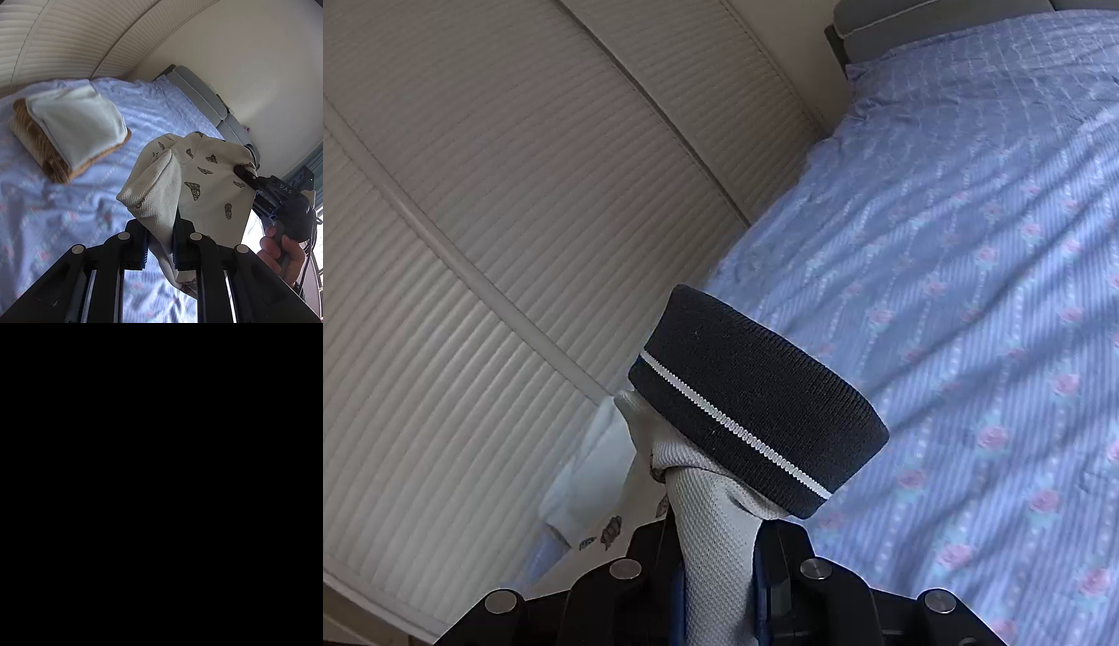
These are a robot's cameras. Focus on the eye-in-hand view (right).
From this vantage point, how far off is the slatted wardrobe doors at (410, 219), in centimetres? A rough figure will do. 83cm.
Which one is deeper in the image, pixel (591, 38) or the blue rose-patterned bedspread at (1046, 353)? Pixel (591, 38).
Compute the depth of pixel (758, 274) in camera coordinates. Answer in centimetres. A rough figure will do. 66cm.
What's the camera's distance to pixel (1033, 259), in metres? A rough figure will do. 0.31m.
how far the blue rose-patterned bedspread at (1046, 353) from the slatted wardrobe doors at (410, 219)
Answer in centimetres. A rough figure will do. 124cm.
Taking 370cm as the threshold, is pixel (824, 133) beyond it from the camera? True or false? False.
